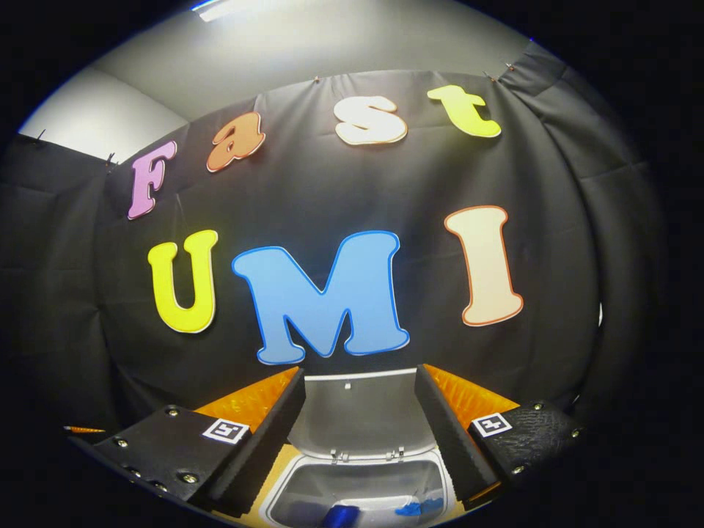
(1) Checking: how far is point (409, 174) from my camera right now (centimetres)? Tell me briefly.
Solution: 45 cm.
(2) Please tell me the depth of point (288, 353) as seen from the camera. [centimetres] Tell me briefly.
Solution: Point (288, 353) sits about 43 cm away.
(3) I'm trying to figure out if point (364, 329) or point (273, 430) is closer to the camera. Which? Tell me briefly.
Solution: Point (273, 430), I think.
(4) Estimate depth: point (297, 213). [centimetres] Tell me briefly.
Solution: Its depth is about 46 cm.
(5) Distance between point (288, 353) and point (273, 430) please
[centimetres] Tell me briefly.
Solution: ~38 cm
(6) Quick sanity check: point (350, 207) more than 100 cm out from the camera?
Solution: no
(7) Along the viewing direction, how far away is point (244, 347) (centimetres)? Tell me briefly.
Solution: 44 cm from the camera.
